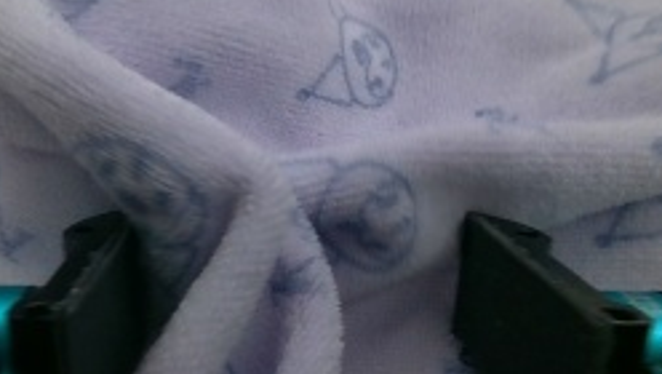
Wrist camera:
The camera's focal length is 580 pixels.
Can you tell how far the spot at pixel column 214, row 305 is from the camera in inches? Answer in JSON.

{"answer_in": 3.3}

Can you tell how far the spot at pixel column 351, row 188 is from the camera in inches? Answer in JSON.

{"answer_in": 4.0}

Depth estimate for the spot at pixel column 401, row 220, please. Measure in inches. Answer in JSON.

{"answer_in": 4.1}

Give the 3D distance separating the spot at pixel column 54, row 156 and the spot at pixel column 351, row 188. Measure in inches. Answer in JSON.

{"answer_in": 2.1}

